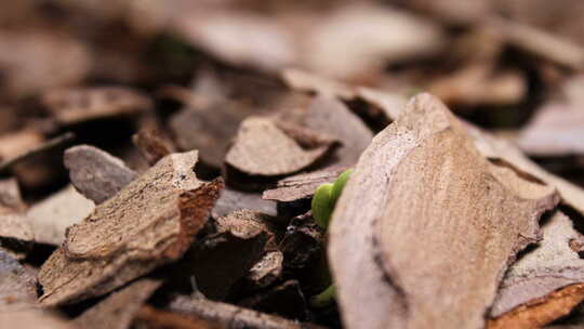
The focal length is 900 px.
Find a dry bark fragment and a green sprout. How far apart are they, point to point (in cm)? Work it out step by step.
Dry bark fragment: at (130, 232), depth ≈ 17.6 cm
Green sprout: at (323, 222), depth ≈ 18.0 cm
Gap across the image ≈ 3.8 cm
Depth gap = 18.0 - 17.6 = 0.4 cm
Straight-line distance = sqrt(gap across the image^2 + depth gap^2) = sqrt(3.8^2 + 0.4^2) = 3.8 cm
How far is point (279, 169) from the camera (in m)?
0.213
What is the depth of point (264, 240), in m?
0.182
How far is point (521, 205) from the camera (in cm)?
19.9
